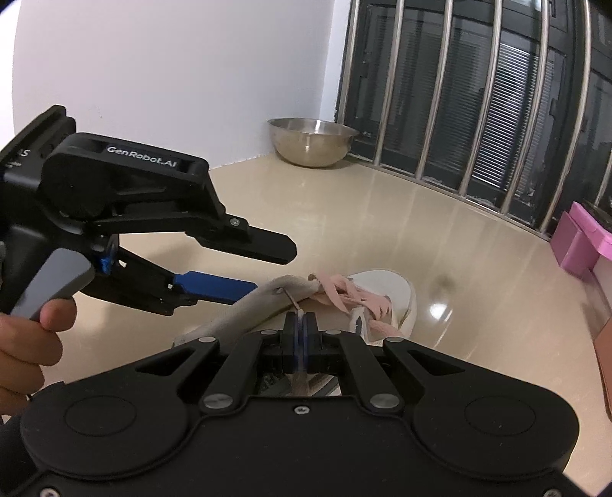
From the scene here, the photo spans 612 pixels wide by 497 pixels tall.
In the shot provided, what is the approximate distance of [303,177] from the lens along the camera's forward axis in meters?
0.636

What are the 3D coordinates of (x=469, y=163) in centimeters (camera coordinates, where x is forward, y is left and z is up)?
(62.7, -44.2, 23.1)

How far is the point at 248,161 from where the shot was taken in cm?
69.9

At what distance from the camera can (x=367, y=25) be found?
2.108 feet

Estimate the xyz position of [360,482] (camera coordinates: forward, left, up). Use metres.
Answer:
(0.034, -0.010, -0.037)

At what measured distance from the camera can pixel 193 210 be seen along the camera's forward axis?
0.408 feet

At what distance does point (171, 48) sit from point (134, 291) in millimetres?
493

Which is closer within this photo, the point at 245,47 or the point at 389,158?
the point at 245,47

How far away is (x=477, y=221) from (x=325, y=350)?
0.629m

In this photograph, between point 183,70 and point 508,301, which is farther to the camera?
point 183,70

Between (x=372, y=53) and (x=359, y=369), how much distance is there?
891 millimetres

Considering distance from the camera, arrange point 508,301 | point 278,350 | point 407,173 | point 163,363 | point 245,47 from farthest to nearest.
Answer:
point 407,173 → point 245,47 → point 508,301 → point 278,350 → point 163,363

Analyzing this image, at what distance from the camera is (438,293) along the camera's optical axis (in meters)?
0.338

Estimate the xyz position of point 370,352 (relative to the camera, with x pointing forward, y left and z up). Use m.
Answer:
(0.081, -0.021, -0.031)

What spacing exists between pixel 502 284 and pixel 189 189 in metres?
0.455

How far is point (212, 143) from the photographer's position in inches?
23.48

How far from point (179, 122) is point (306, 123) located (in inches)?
15.42

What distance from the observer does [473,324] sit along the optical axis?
0.962 feet

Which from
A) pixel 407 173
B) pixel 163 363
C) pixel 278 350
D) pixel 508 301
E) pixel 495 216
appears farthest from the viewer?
pixel 407 173

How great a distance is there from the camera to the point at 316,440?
45 millimetres

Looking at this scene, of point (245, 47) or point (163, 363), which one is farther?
point (245, 47)

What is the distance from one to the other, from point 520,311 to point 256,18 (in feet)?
2.587

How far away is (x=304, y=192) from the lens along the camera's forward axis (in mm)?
559
